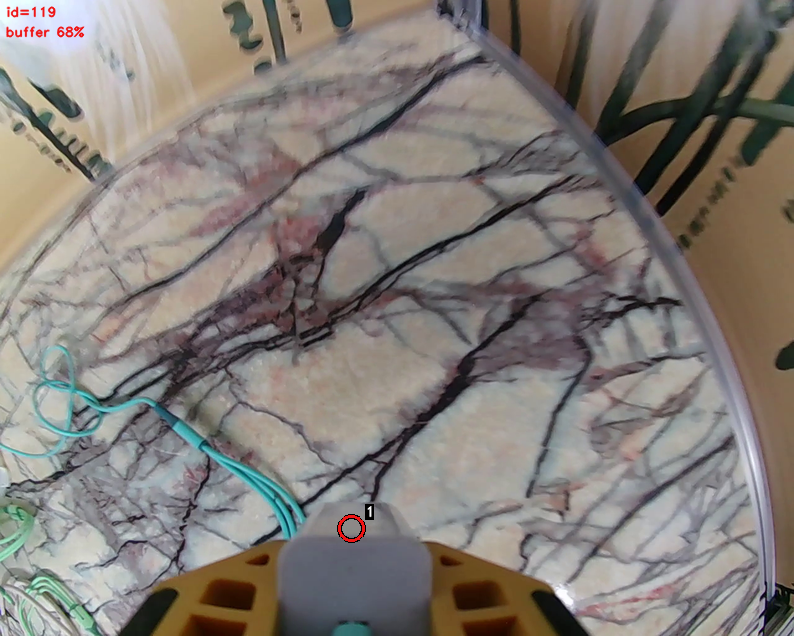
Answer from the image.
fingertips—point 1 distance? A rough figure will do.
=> 2 cm
